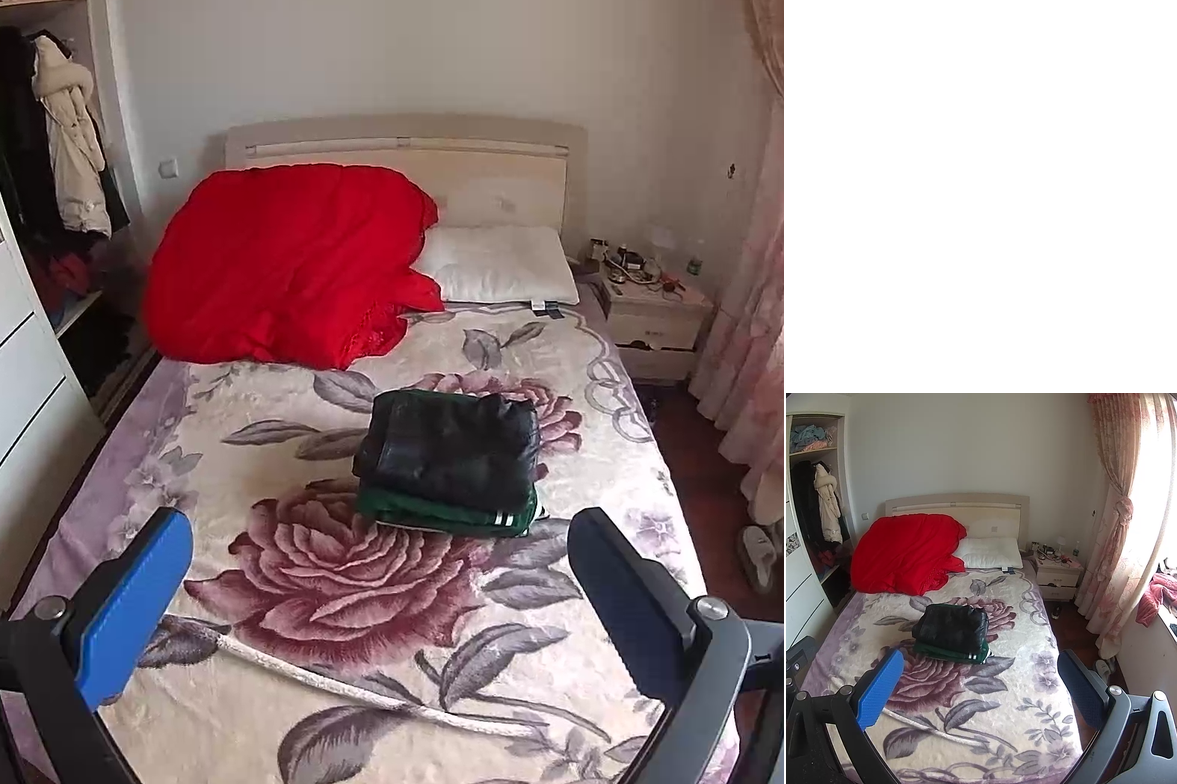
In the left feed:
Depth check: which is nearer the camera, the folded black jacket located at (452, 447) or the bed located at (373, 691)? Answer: bed
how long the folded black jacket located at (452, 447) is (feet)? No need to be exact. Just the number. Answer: 1
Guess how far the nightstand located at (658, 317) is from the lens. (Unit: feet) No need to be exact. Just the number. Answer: 5
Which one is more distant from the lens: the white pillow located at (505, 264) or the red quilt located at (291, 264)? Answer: white pillow
